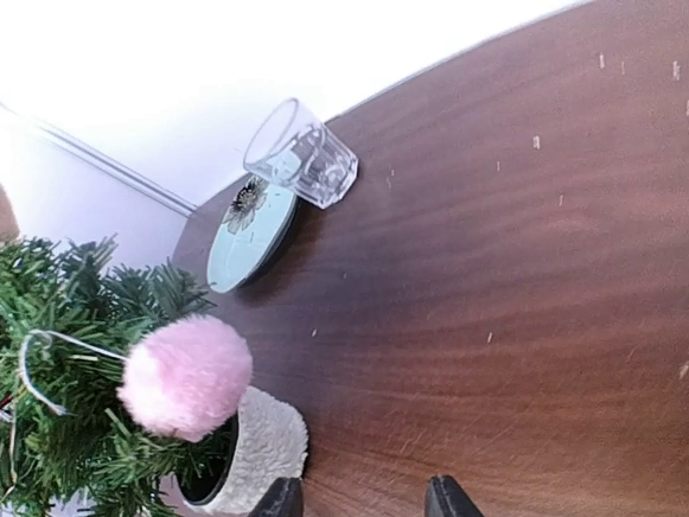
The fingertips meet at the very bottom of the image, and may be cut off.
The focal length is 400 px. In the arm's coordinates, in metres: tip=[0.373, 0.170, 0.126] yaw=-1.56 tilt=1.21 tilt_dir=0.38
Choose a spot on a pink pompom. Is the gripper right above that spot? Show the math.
Pink pompom: at (189, 370)
Going straight down, the gripper lands at: (529, 502)
Gap right in the picture ≈ -0.067 m
Gap up in the picture ≈ 0.048 m
Picture right, in the arm's axes = (cos(yaw), sin(yaw)) = (cos(-1.56), sin(-1.56)) = (0.011, -1.000)
Picture up, in the arm's axes = (-sin(yaw), cos(yaw)) = (1.000, 0.011)
Move = gap right × picture right + gap up × picture up = -0.067 × (0.011, -1.000) + 0.048 × (1.000, 0.011) = (0.047, 0.068) m
New position = tip + move = (0.373, 0.170) + (0.047, 0.068) = (0.420, 0.238) m
Distance to move = √(0.047² + 0.068²) = 0.083 m
Lined up (within 0.02 m)? 0.083 ≥ 0.02, so no
